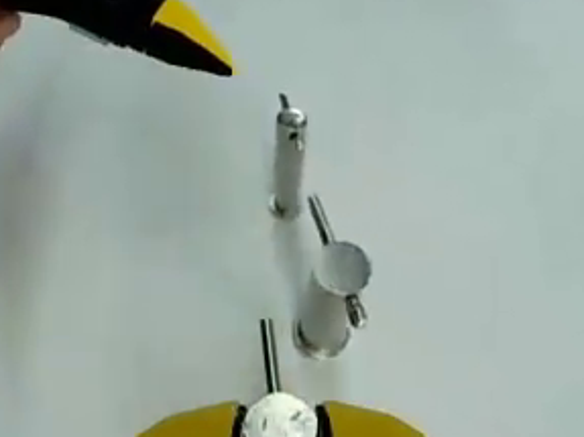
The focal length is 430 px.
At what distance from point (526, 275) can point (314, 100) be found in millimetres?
175

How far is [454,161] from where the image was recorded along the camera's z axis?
25.9 cm

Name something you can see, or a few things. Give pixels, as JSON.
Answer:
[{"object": "cotter pin", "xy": [271, 358]}]

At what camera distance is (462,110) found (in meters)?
0.290

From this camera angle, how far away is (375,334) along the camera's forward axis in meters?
0.192

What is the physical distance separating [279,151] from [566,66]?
0.349m

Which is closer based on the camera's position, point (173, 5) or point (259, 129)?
point (173, 5)

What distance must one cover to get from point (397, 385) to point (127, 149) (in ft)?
0.668

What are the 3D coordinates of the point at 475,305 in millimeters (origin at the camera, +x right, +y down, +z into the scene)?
(93, 44, 202)

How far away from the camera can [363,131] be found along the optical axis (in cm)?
27.0

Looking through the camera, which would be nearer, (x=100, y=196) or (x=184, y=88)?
(x=100, y=196)

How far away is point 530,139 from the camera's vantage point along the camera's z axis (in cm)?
27.9

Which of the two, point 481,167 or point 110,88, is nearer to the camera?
point 481,167

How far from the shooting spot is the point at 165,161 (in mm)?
247

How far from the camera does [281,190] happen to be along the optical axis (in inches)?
8.31

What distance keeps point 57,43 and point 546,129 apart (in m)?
0.421

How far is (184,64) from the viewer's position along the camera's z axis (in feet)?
0.640

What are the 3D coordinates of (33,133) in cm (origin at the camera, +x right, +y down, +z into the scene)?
(-18.0, -6.0, 25.9)
